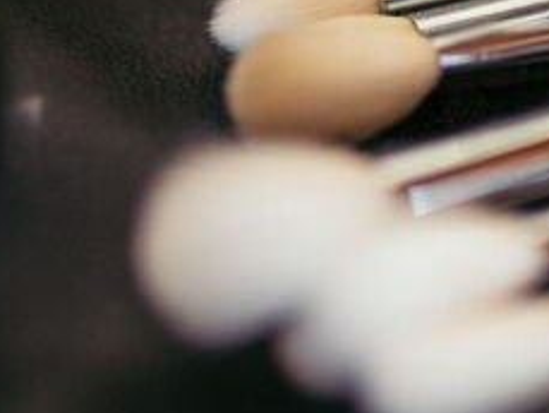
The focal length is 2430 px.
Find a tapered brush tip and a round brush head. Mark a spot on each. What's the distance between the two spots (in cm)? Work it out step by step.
Tapered brush tip: at (248, 234), depth ≈ 19.0 cm
Round brush head: at (332, 78), depth ≈ 20.4 cm
Gap in the image plane ≈ 1.2 cm
Depth gap = 20.4 - 19.0 = 1.4 cm
Distance = √(gap in the image plane² + depth gap²) = √(1.2² + 1.4²) = 1.8 cm
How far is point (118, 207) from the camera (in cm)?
20.1
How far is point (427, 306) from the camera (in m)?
0.186
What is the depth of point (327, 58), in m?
0.204
